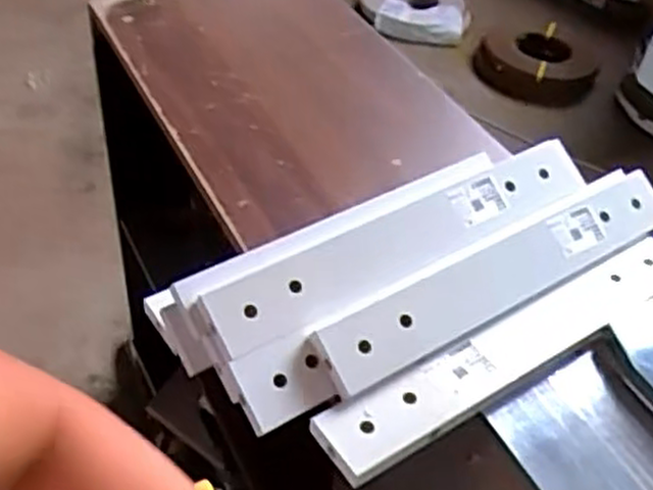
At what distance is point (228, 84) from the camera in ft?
3.265

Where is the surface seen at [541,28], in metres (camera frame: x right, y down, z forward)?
(0.692, -0.700, 2.548)

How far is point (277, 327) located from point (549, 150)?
364 mm

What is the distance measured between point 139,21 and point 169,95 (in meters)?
0.255

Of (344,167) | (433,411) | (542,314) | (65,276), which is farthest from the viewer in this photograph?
(65,276)

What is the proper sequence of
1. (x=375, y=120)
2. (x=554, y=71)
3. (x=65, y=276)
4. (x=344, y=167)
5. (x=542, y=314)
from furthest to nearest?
(x=554, y=71)
(x=65, y=276)
(x=375, y=120)
(x=344, y=167)
(x=542, y=314)

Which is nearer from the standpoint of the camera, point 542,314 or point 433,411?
point 433,411

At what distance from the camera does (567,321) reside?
72.0 cm

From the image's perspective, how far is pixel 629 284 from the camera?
29.96 inches

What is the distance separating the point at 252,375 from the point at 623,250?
15.30 inches

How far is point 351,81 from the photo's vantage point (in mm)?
1101

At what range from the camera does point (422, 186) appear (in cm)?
76.0

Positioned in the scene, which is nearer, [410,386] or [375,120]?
[410,386]

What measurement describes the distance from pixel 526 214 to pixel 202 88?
0.458 m

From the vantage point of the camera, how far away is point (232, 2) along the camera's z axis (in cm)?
119.3

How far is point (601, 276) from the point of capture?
2.479ft

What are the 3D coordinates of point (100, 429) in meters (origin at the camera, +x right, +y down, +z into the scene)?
(-0.122, 0.099, 0.426)

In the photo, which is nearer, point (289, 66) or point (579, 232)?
point (579, 232)

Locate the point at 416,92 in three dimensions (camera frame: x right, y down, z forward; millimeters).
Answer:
(121, -204, 1056)

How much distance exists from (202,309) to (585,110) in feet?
7.203

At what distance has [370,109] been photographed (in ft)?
3.619

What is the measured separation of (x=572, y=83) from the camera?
250.4 centimetres

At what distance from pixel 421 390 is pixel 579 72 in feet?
6.770
